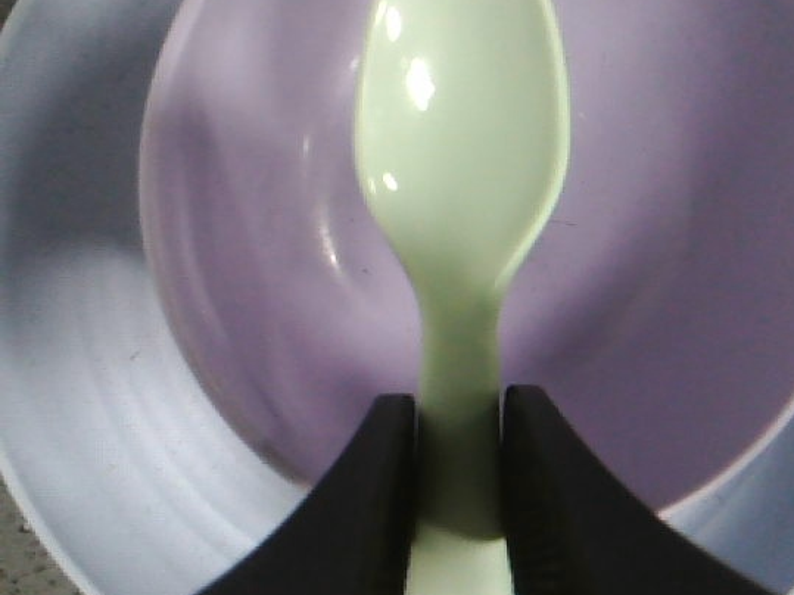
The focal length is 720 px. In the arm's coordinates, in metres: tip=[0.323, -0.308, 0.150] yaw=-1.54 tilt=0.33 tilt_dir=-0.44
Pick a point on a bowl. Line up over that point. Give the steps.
Bowl: at (707, 229)
Spot straight below the gripper: (456, 436)
Error right in the image ≈ 0.068 m
Error up in the image ≈ 0.033 m
Image right, in the arm's axes = (cos(yaw), sin(yaw)) = (cos(-1.54), sin(-1.54)) = (0.031, -1.000)
Image up, in the arm's axes = (-sin(yaw), cos(yaw)) = (1.000, 0.031)
Move = error right · image right + error up · image up = 0.068 · (0.031, -1.000) + 0.033 · (1.000, 0.031) = (0.035, -0.067) m
New position = tip + move = (0.323, -0.308) + (0.035, -0.067) = (0.358, -0.375) m
Distance to move = √(0.035² + (-0.067)²) = 0.076 m
Lined up before the move (within 0.02 m)? 0.076 ≥ 0.02, so no
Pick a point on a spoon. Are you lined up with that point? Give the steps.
Spoon: at (464, 155)
Spot straight below the gripper: (456, 436)
Error right in the image ≈ 0.001 m
Error up in the image ≈ 0.047 m
Image right, in the arm's axes = (cos(yaw), sin(yaw)) = (cos(-1.54), sin(-1.54)) = (0.031, -1.000)
Image up, in the arm's axes = (-sin(yaw), cos(yaw)) = (1.000, 0.031)
Move = error right · image right + error up · image up = 0.001 · (0.031, -1.000) + 0.047 · (1.000, 0.031) = (0.047, 0.000) m
New position = tip + move = (0.323, -0.308) + (0.047, 0.000) = (0.370, -0.308) m
Distance to move = √(0.047² + 0.000²) = 0.047 m
Lined up (within 0.02 m)? 0.047 ≥ 0.02, so no
